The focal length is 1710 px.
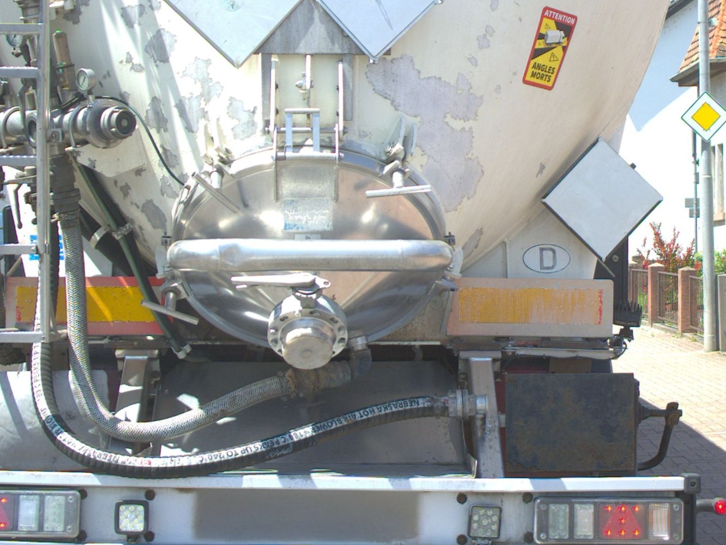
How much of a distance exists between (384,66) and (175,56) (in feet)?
2.08

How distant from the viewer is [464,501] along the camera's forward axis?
5010 millimetres

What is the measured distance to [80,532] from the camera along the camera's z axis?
500 cm

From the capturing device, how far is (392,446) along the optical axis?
18.5 ft

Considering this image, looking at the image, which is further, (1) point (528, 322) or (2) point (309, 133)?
(1) point (528, 322)

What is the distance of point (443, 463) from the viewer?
5.56m

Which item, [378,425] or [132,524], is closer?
[132,524]

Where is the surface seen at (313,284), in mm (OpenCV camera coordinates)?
(-142, 33, 4843)

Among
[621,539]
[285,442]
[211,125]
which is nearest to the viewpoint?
[621,539]

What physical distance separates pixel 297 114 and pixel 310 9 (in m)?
0.32

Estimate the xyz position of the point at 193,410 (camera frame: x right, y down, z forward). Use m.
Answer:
(-0.56, 0.45, 5.64)

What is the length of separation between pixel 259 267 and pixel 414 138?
66 centimetres

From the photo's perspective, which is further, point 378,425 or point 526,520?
point 378,425

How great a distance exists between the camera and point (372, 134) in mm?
5089

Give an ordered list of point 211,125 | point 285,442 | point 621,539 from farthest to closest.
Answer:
point 285,442, point 211,125, point 621,539

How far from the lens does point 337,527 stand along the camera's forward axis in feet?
16.7

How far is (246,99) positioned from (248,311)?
0.79 m

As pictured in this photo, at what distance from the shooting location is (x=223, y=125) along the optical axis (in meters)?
5.10

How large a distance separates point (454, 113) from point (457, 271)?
56 centimetres

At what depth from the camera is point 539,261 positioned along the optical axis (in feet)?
19.2

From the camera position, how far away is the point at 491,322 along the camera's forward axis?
5.68m

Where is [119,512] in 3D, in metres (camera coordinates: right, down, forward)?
(-0.72, 0.71, 5.09)

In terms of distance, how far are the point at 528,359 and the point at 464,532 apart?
83cm
